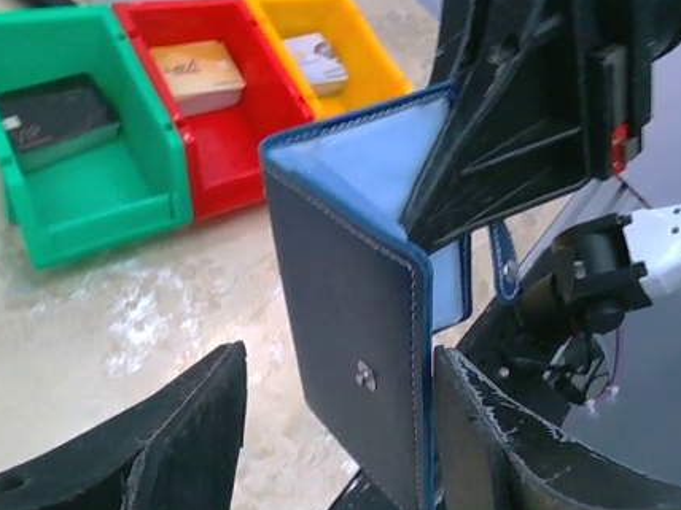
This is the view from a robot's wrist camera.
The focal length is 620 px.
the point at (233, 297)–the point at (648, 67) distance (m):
0.375
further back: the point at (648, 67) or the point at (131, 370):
point at (131, 370)
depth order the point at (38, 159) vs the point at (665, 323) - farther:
point at (665, 323)
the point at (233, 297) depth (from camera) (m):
0.513
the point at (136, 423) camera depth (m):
0.096
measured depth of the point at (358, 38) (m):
0.623
